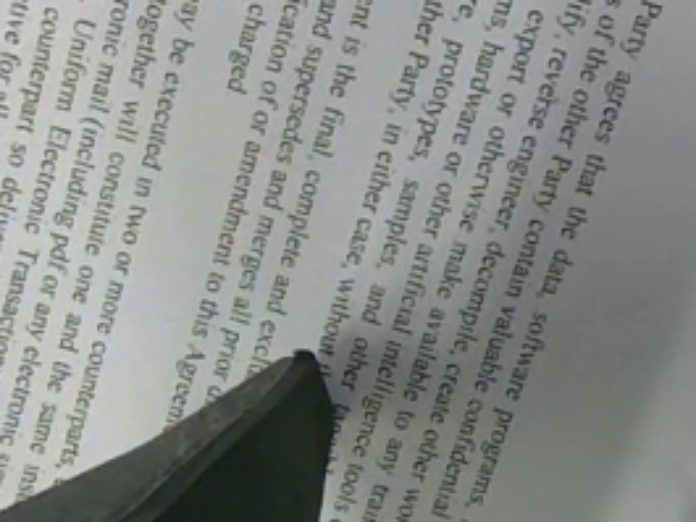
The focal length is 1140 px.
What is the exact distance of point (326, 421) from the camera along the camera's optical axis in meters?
0.15

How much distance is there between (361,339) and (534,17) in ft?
0.16

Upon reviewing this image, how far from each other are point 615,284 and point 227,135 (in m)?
0.06

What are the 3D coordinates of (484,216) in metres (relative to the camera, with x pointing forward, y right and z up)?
(0.151, 0.019, 0.006)

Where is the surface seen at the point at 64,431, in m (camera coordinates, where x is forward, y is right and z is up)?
(0.172, -0.038, -0.024)

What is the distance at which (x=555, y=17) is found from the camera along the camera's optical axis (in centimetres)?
14.5

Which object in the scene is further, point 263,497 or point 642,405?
point 642,405

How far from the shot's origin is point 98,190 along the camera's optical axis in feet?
0.54

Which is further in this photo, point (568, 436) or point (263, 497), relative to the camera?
point (568, 436)

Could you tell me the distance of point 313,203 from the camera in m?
0.16

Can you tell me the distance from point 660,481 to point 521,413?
0.069ft

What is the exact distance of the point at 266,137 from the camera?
0.518ft

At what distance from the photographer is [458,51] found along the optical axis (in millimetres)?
149

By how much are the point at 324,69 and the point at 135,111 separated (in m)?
0.03

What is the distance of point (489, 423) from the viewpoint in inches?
6.11

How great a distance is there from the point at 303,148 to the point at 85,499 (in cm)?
6.7

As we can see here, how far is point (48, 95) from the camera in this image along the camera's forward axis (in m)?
0.17

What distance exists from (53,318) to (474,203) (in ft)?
0.20

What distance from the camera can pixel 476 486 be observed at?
157 millimetres

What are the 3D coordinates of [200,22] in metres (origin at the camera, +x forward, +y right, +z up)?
(0.158, -0.018, 0.032)
